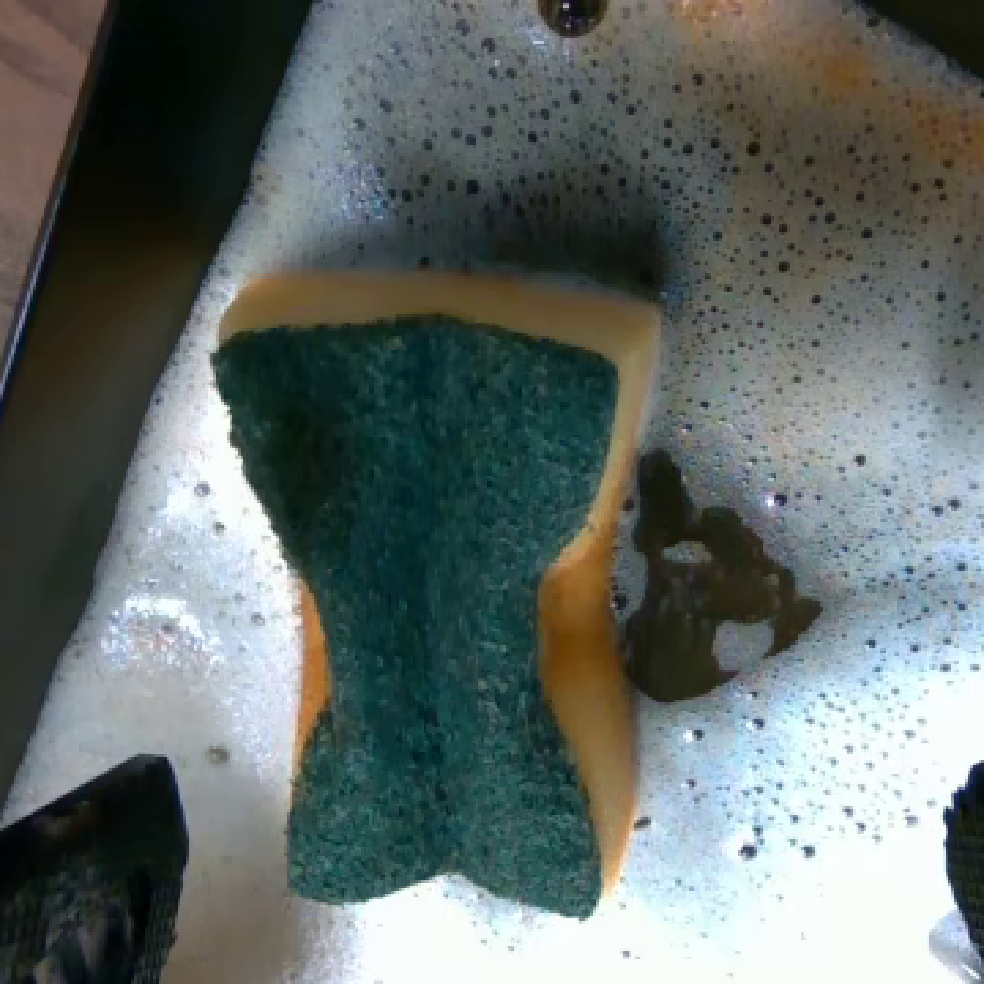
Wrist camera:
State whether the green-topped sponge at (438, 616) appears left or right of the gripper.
Left

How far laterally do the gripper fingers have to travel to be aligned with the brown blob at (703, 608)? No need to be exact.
Right: 2 cm

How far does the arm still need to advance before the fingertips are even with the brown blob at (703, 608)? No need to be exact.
Approximately 5 cm

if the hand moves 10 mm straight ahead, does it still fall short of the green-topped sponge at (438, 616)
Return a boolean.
True

